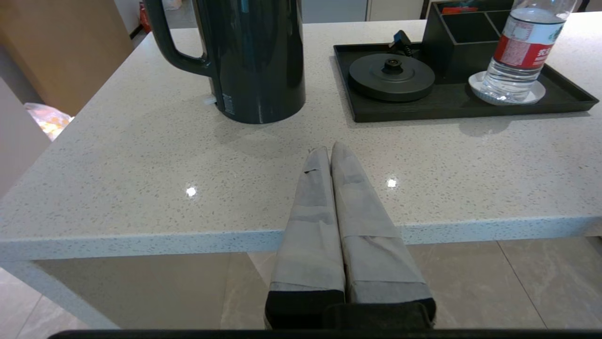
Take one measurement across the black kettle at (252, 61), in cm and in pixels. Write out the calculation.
Actual size ≈ 17.7 cm
Edge pixels: (168, 61), (303, 61)
Size in the image = 303 - 168 = 135 px
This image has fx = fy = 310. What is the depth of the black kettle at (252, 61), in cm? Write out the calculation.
Depth = focal length · actual size / size in the image = 310 · 17.7 / 135 = 40.6 cm
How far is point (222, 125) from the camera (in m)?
0.451
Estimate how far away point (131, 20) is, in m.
3.195
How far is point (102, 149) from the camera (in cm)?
42.2
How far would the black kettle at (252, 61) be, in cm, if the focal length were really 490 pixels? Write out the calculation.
Depth = focal length · actual size / size in the image = 490 · 17.7 / 135 = 64.2 cm
